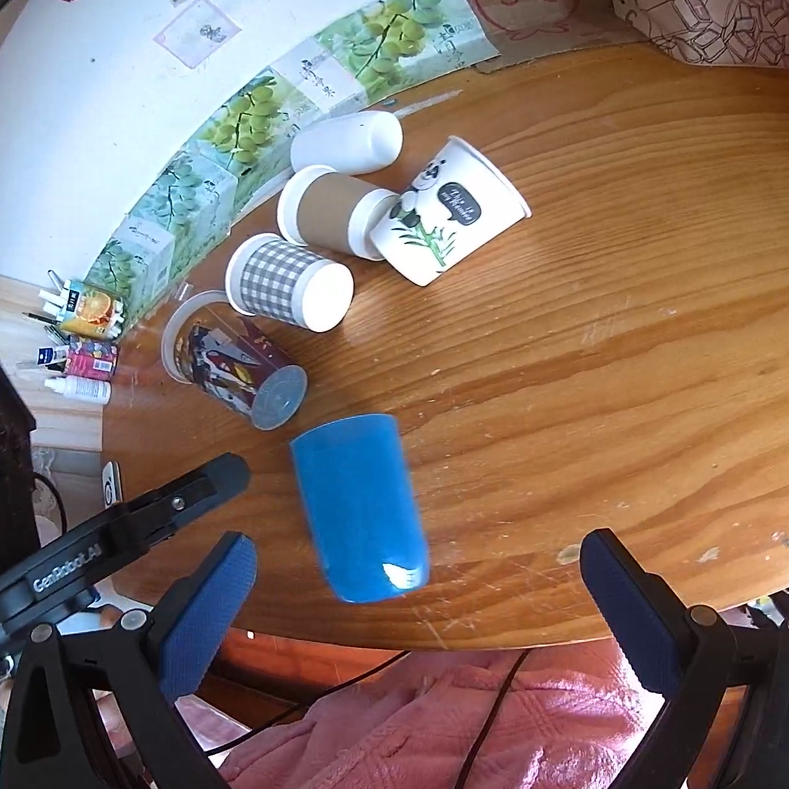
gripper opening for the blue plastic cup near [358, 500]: 6.0cm
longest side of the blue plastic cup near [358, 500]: 9.8cm
